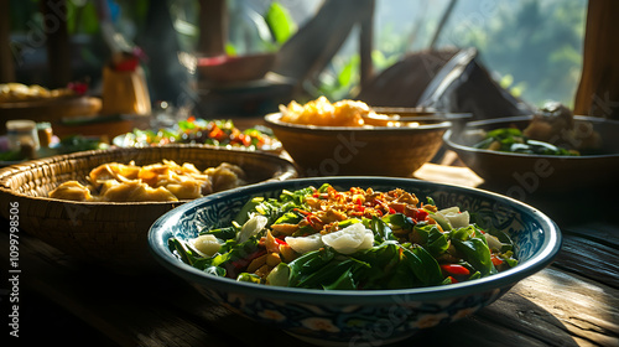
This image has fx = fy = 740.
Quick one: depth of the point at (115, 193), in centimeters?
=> Approx. 74.4 cm.
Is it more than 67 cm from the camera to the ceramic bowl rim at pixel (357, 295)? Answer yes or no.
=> No.
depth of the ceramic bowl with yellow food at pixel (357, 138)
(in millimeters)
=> Approx. 866 mm.
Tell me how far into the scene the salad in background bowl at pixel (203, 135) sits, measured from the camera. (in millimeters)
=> Approx. 1150 mm.
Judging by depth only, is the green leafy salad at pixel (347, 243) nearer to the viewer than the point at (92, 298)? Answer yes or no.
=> Yes.
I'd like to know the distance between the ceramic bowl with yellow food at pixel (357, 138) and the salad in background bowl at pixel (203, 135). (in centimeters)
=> Approx. 36.1 cm.
